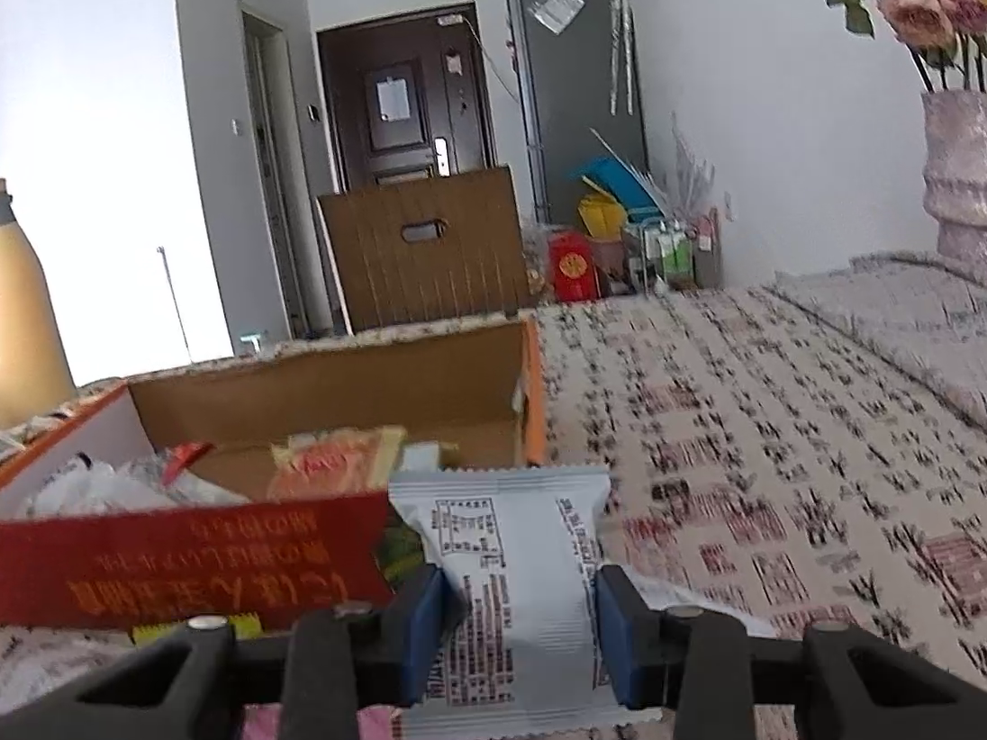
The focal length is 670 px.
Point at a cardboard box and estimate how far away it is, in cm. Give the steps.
Location: (424, 250)
Endpoints: (335, 265), (521, 237)
Size in the image = sqrt((521 - 335)^2 + (265 - 237)^2) = 188 px
Real size ≈ 37.2 cm
Depth = focal length * real size / size in the image = 670 * 37.2 / 188 = 132.6 cm
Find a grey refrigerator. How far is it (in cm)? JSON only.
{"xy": [564, 71], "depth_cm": 281.0}
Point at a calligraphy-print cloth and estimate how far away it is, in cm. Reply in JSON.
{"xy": [789, 478], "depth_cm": 34.7}
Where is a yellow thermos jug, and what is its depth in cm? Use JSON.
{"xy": [9, 336], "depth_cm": 62.8}
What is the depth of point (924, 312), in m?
0.572
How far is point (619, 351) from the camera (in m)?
0.594
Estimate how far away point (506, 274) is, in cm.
132.8
